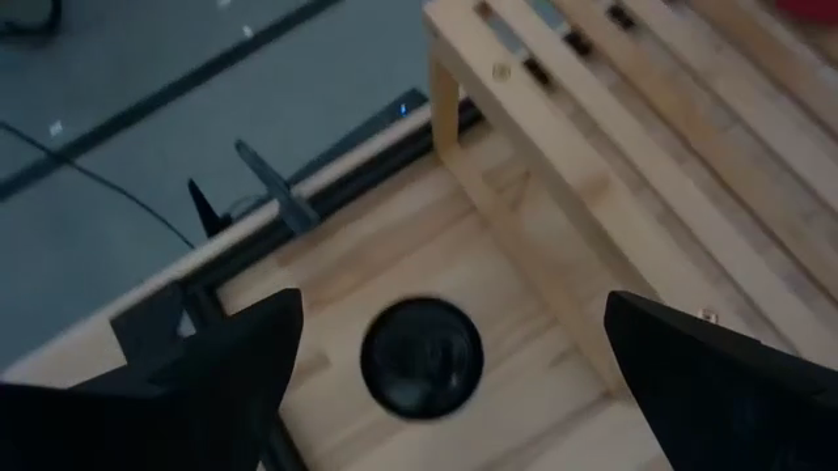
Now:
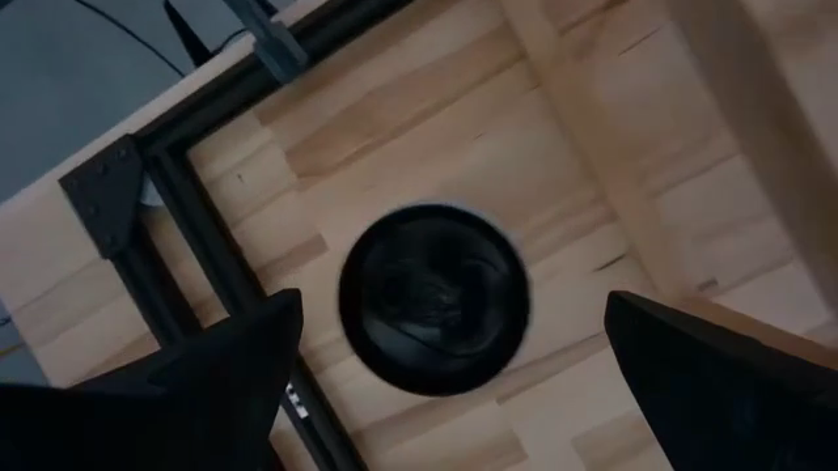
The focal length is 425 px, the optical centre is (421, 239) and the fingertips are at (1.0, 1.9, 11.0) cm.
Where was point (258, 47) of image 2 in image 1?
[282, 210]
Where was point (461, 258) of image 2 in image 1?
[440, 327]
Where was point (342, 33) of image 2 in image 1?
[343, 198]
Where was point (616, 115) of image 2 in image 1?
[545, 247]
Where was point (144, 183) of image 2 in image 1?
[182, 317]
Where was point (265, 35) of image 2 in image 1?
[288, 202]
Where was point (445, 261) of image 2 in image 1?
[430, 328]
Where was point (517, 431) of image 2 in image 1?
out of view
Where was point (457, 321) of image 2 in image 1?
[437, 377]
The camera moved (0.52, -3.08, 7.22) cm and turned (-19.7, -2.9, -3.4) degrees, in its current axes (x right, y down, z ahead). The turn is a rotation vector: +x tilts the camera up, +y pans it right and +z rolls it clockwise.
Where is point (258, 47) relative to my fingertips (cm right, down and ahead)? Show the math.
In image 1: (282, 210)
Lens distortion: small
Corrected for the turn = (282, 210) rotated by (19.7, 2.9, 3.4) degrees = (301, 47)
Disparity in x = 301 - 258 = 43 px
Pixels from centre = 301 - 421 = -120 px
Depth = (focal length × move right - pixels from centre × move ahead) / disparity = (425 × 0.52 - (-120) × 7.22) / 43 = (221 - (-866.4)) / 43 = 1087.4 / 43 = 25.3 cm
Right of the camera ≈ -9.8 cm
Down from the camera ≈ -11.6 cm
Offset = (right, down, depth) - fingertips = (-9.8, -11.6, 25.3) - (1.0, 1.9, 11.0) = (-10.8, -13.5, 14.3) cm
Between the fingers? no
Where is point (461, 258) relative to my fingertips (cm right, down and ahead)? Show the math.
In image 1: (440, 327)
Lens distortion: small
Corrected for the turn = (440, 327) rotated by (19.7, 2.9, 3.4) degrees = (461, 181)
Disparity in y = 181 - 258 = -77 px
Pixels from centre = 181 - 239 = -58 px
Depth = (focal length × move down - pixels from centre × move ahead) / disparity = (425 × (-3.08) - (-58) × 7.22) / (-77) = (-1309 - (-418.76)) / (-77) = -890.24 / (-77) = 11.6 cm
Right of the camera = (x - centre x) × depth / focal length = (461 - 421) × 11.6 / 425 = 1.1 cm
Down from the camera = (y - centre y) × depth / focal length = (258 - 239) × 11.6 / 425 = 0.5 cm
Offset = (right, down, depth) - fingertips = (1.1, 0.5, 11.6) - (1.0, 1.9, 11.0) = (0.1, -1.4, 0.6) cm
Between the fingers? maybe
